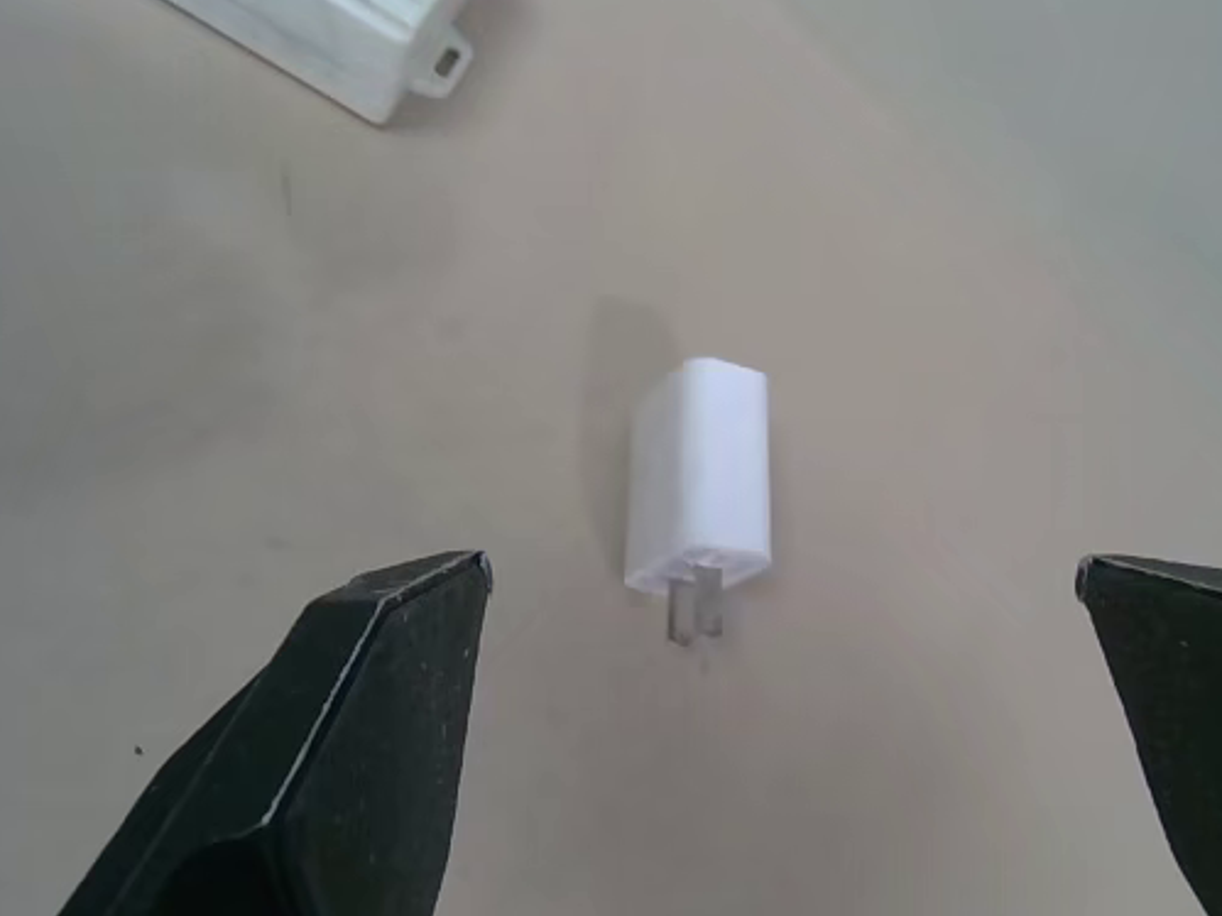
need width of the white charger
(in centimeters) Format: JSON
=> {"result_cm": 3.4}
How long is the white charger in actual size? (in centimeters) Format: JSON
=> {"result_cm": 6.3}
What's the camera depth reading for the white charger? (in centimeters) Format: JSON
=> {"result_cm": 21.3}
